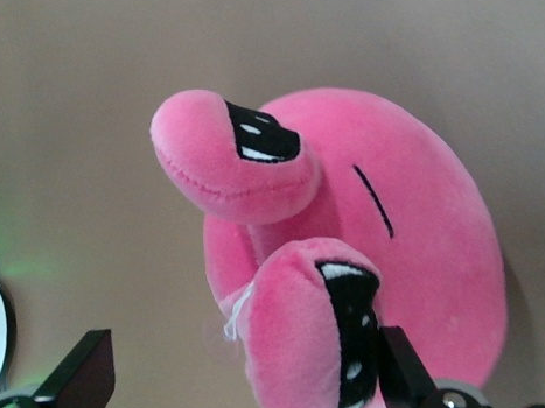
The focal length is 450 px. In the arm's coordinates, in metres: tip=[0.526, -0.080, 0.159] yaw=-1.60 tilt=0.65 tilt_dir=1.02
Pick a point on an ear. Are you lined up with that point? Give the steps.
Ear: at (240, 166)
Going straight down, the gripper lands at: (395, 297)
Error right in the picture ~ 0.014 m, ignoring height (the point only appears left of the landing spot because of the viewpoint)
Error up in the picture ~ 0.057 m
Picture right, in the arm's axes = (cos(yaw), sin(yaw)) = (cos(-1.60), sin(-1.60)) = (-0.029, -1.000)
Picture up, in the arm's axes = (-sin(yaw), cos(yaw)) = (1.000, -0.029)
Move = error right * picture right + error up * picture up = 0.014 * (-0.029, -1.000) + 0.057 * (1.000, -0.029) = (0.057, -0.016) m
Target = tip + move = (0.526, -0.080) + (0.057, -0.016) = (0.583, -0.096) m
Distance to move = sqrt(0.057**2 + (-0.016)**2) = 0.059 m
Lined up (within 0.02 m)? 0.059 >= 0.02, so no
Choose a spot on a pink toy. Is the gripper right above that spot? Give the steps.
Pink toy: at (349, 226)
Going straight down, the gripper lands at: (395, 297)
Error right in the picture ~ 0.031 m, ignoring height (the point only appears left of the landing spot because of the viewpoint)
Error up in the picture ~ 0.039 m
Picture right, in the arm's axes = (cos(yaw), sin(yaw)) = (cos(-1.60), sin(-1.60)) = (-0.029, -1.000)
Picture up, in the arm's axes = (-sin(yaw), cos(yaw)) = (1.000, -0.029)
Move = error right * picture right + error up * picture up = 0.031 * (-0.029, -1.000) + 0.039 * (1.000, -0.029) = (0.038, -0.032) m
Target = tip + move = (0.526, -0.080) + (0.038, -0.032) = (0.564, -0.112) m
Distance to move = sqrt(0.038**2 + (-0.032)**2) = 0.050 m
Lined up (within 0.02 m)? 0.050 >= 0.02, so no
